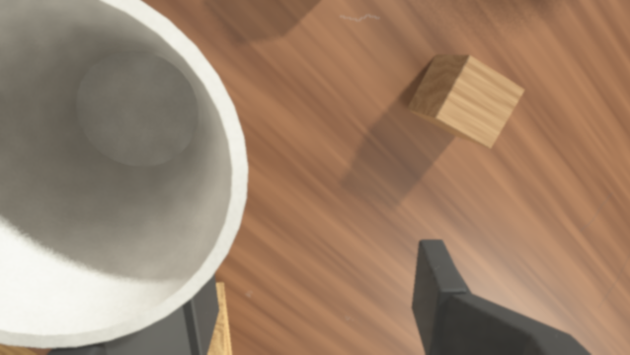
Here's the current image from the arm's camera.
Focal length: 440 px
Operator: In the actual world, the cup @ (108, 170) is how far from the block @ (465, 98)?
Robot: approx. 13.9 cm
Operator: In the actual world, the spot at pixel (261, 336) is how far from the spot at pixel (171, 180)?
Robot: approx. 9.9 cm
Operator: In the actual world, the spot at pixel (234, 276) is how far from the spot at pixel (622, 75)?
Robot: approx. 21.1 cm
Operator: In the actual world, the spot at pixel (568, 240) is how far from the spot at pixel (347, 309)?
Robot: approx. 12.6 cm
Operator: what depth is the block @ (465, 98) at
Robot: approx. 17.0 cm
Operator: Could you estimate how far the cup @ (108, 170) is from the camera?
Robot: approx. 16.2 cm
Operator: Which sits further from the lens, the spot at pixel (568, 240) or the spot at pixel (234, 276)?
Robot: the spot at pixel (568, 240)
